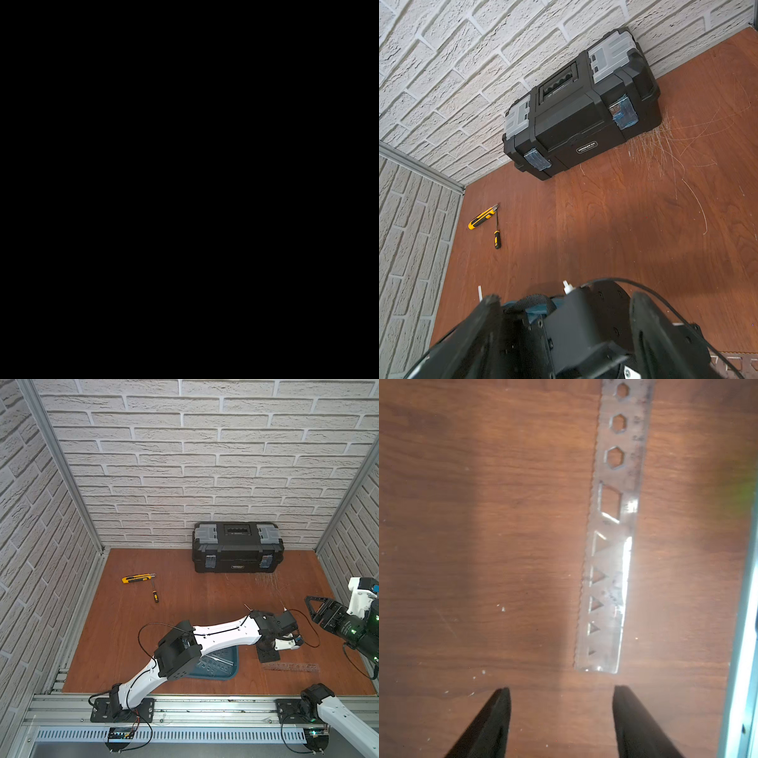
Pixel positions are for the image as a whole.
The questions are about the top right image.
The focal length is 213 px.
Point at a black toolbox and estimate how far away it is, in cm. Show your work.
Pixel: (581, 108)
Opposite edges: (502, 141), (651, 70)
Apparent size = sqrt((651 - 502)^2 + (141 - 70)^2) = 165 px
Actual size: about 39.0 cm
Depth = focal length * actual size / apparent size = 213 * 39.0 / 165 = 50.3 cm
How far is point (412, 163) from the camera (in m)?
0.863
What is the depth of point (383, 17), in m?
0.506
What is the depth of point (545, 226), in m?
0.611
